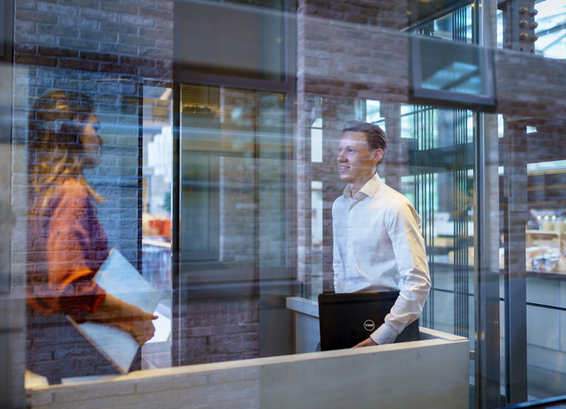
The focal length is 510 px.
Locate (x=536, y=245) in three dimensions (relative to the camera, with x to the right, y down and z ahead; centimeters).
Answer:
(148, 24, 296)

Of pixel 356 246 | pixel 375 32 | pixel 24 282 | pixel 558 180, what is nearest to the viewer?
pixel 24 282

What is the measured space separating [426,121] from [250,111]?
970 mm

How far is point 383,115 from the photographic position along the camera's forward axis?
256 cm

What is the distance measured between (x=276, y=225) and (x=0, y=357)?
1226 millimetres

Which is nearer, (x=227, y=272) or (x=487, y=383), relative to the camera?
(x=227, y=272)

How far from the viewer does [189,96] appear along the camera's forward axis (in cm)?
216

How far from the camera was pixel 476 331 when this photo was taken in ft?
9.39

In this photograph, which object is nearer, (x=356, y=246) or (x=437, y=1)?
(x=356, y=246)

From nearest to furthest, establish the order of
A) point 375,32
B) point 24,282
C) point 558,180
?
1. point 24,282
2. point 375,32
3. point 558,180

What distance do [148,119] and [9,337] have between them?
96 cm

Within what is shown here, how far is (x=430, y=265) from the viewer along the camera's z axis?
2.63 metres

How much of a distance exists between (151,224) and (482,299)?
1933 millimetres

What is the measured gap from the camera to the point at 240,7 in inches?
88.0

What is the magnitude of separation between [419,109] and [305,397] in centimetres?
164

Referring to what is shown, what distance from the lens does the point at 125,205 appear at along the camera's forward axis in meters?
1.98

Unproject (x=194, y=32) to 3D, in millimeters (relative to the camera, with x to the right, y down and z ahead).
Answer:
(-375, -733, 2152)

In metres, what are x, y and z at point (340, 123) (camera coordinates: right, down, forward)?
(0.28, -0.40, 2.50)

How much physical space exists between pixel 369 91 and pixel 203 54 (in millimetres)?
873

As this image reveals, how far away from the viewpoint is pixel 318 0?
2.42 metres

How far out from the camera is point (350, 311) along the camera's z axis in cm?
183

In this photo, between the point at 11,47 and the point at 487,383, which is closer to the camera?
the point at 11,47

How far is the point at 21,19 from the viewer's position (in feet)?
6.06
